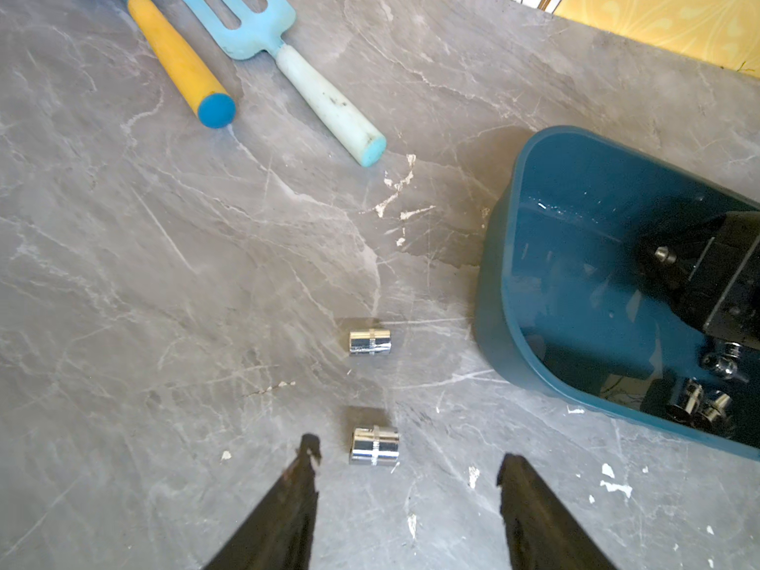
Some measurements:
Query: Test item: indicate whether the dark teal storage box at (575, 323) is located left or right of the gripper.
Result: right
